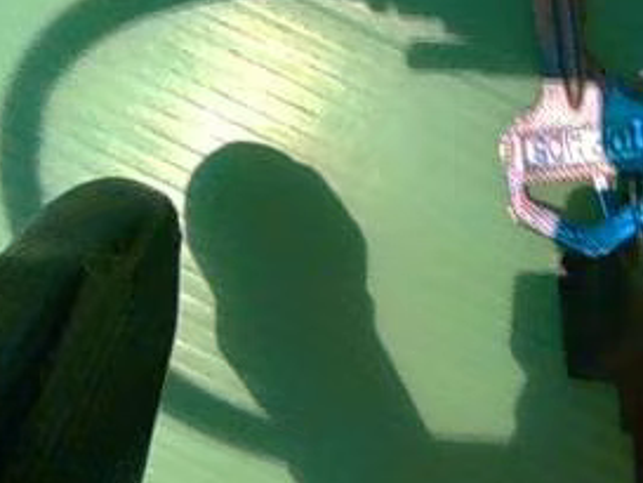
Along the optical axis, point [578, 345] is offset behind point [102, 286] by 3.6 cm.
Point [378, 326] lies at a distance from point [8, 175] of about 5.2 cm.
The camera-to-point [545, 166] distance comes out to 11.3 cm.
